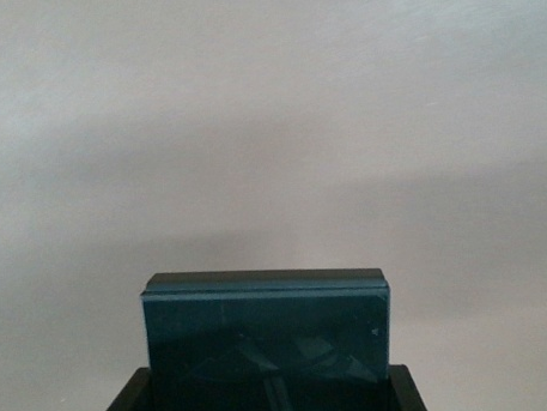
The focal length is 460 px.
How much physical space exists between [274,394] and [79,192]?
0.171 metres

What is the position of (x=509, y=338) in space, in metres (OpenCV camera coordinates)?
(0.141, 0.080, 0.266)

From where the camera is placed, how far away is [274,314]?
127 mm

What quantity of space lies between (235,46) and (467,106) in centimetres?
12.0

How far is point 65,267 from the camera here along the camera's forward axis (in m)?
0.266

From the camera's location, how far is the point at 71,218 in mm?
258

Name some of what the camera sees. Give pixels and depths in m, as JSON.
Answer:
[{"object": "phone", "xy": [265, 385], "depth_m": 0.132}]

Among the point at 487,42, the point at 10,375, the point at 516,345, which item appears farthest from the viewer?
the point at 10,375

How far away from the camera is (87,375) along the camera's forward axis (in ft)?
0.938

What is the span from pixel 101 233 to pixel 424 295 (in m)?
0.185

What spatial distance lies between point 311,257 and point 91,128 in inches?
5.27

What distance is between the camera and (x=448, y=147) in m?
0.237

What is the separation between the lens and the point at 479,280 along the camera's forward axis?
0.257 m

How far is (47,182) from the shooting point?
0.830 ft

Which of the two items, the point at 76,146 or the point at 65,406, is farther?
the point at 65,406

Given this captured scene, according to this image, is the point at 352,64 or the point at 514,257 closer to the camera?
the point at 352,64

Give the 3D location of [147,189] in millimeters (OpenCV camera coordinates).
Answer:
(-66, -8, 251)

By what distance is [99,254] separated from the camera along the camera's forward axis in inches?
10.36
